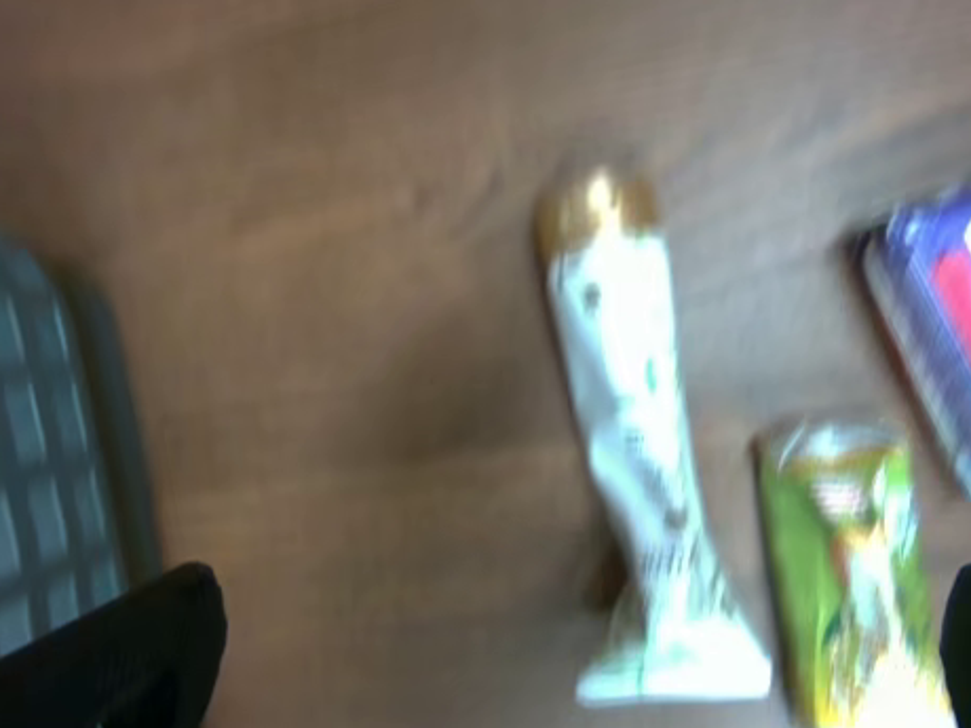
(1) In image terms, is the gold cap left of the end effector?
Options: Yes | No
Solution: No
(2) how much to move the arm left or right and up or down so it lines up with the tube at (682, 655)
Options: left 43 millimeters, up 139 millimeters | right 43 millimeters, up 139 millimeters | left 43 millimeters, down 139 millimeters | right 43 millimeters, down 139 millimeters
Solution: right 43 millimeters, down 139 millimeters
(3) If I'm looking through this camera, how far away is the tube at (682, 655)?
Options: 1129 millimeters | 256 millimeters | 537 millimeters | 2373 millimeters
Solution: 256 millimeters
